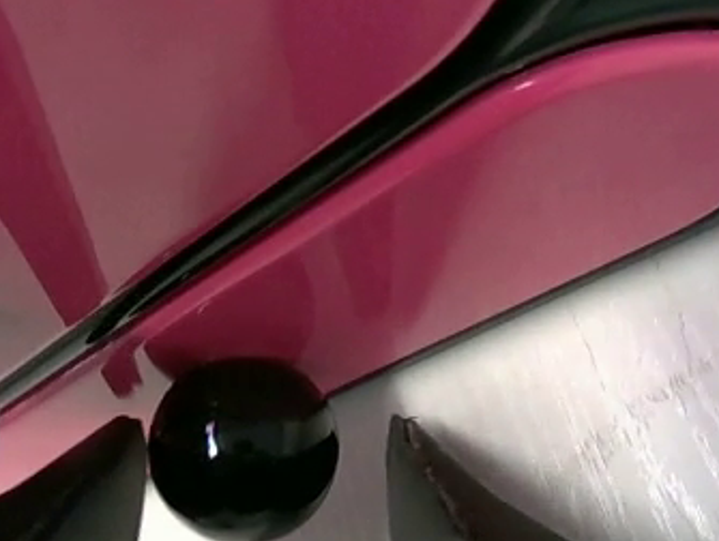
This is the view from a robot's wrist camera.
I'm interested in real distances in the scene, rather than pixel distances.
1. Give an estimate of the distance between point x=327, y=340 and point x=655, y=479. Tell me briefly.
From point x=327, y=340 to point x=655, y=479 it is 5.2cm.
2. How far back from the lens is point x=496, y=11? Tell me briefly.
The distance from the camera to point x=496, y=11 is 6.8cm.
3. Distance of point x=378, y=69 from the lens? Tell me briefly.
Looking through the camera, point x=378, y=69 is about 7.0cm away.
